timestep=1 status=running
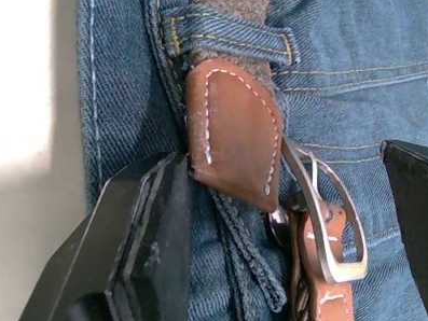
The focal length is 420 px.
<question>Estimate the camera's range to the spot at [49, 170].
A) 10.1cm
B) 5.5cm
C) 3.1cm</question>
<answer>A</answer>
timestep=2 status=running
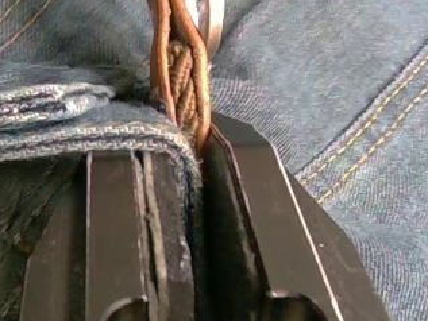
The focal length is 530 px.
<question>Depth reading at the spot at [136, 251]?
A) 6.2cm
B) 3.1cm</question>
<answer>A</answer>
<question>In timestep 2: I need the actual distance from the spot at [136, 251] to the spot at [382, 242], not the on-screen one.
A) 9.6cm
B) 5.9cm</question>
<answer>A</answer>
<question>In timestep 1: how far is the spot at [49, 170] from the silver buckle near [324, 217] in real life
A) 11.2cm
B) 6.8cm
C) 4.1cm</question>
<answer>B</answer>
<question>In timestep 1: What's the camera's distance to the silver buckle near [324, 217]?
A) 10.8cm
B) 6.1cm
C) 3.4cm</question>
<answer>A</answer>
